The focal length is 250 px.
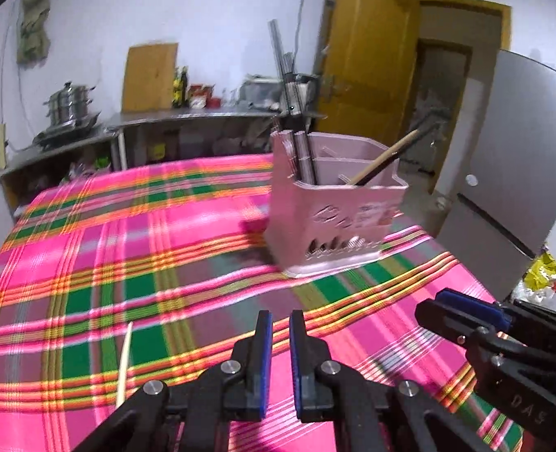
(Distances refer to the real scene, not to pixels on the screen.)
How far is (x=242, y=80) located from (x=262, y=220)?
1497 mm

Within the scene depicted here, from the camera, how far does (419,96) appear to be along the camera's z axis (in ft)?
9.452

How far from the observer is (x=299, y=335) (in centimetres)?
9.3

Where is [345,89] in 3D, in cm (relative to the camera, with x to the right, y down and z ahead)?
(42.8, -90.3, 142.9)

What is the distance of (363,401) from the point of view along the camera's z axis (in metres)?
0.056

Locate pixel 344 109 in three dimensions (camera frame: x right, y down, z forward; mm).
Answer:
(431, -788, 1513)

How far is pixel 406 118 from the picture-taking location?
2.947m

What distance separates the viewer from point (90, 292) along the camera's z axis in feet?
0.712

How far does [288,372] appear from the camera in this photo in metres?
0.183

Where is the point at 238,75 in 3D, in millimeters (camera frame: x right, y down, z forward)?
(-267, -1014, 1446)

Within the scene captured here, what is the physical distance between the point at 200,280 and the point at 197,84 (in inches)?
59.46

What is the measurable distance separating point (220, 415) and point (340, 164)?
10.70 inches

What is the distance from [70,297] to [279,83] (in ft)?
4.920

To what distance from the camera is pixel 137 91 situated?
1.184m

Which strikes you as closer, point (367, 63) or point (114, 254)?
point (114, 254)

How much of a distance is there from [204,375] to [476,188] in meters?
1.222

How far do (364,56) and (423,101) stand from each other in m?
2.383

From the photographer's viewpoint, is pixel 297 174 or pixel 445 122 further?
pixel 445 122

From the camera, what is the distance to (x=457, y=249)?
3.212ft

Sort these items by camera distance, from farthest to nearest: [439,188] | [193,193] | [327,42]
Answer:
1. [439,188]
2. [327,42]
3. [193,193]

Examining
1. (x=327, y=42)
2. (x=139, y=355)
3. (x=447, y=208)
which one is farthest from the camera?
(x=447, y=208)

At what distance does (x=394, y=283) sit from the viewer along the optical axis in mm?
288

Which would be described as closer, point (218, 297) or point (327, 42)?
point (218, 297)
